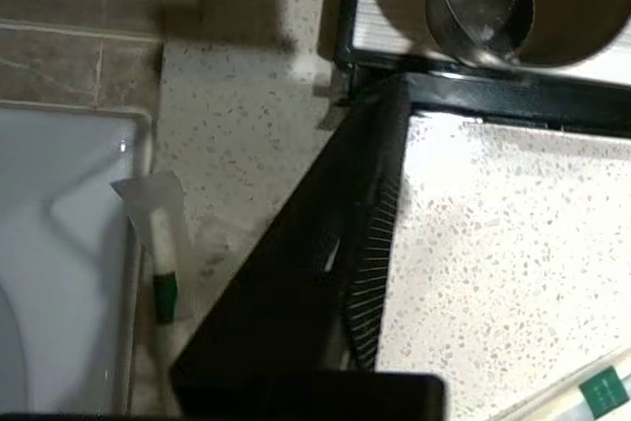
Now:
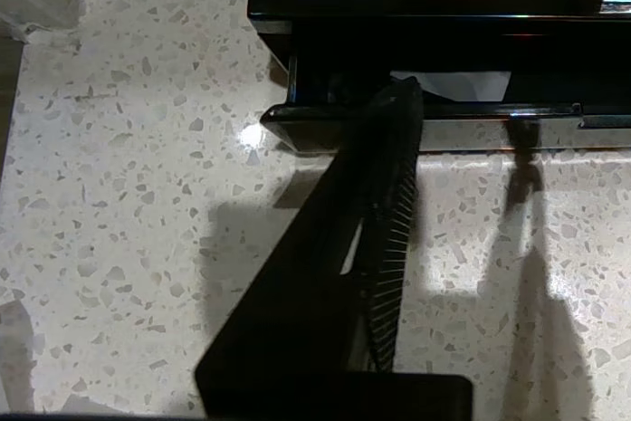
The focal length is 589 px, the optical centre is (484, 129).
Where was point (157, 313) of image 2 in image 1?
[250, 177]
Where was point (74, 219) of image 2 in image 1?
[203, 120]
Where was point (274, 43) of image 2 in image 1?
[339, 65]
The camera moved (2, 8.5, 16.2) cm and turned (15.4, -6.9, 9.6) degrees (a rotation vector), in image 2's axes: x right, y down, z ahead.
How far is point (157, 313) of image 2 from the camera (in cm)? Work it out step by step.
In image 1: (250, 177)
Lens distortion: small
Corrected for the turn = (250, 177) rotated by (-15.4, 6.9, -9.6) degrees = (341, 373)
Shift in x = 341 - 157 = 184 px
Pixels from centre = 341 - 484 = -143 px
Depth = (focal length · move right - pixels from centre · move ahead) / shift = (589 · 2 - (-143) · 16.2) / 184 = (1178 - (-2316.6)) / 184 = 3494.6 / 184 = 19.0 cm
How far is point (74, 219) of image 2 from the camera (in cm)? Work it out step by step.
In image 1: (203, 120)
Lens distortion: small
Corrected for the turn = (203, 120) rotated by (-15.4, 6.9, -9.6) degrees = (292, 319)
Shift in x = 292 - 74 = 218 px
Pixels from centre = 292 - 484 = -192 px
Depth = (focal length · move right - pixels from centre · move ahead) / shift = (589 · 2 - (-192) · 16.2) / 218 = (1178 - (-3110.4)) / 218 = 4288.4 / 218 = 19.7 cm
